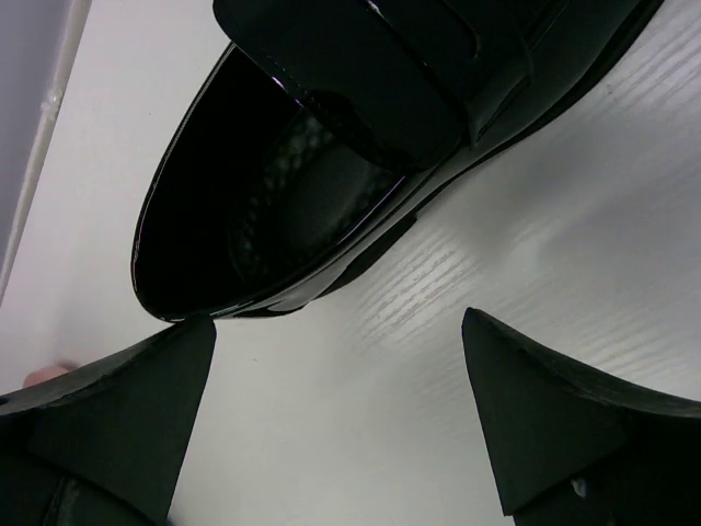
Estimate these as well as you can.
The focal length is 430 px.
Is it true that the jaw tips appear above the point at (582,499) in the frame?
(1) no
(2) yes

(2) yes

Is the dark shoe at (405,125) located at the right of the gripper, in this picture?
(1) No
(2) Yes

(2) Yes

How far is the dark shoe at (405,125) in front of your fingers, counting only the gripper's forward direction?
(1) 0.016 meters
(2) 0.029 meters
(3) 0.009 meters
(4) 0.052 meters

(2) 0.029 meters

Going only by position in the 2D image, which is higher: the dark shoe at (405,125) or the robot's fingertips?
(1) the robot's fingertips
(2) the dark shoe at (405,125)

(2) the dark shoe at (405,125)

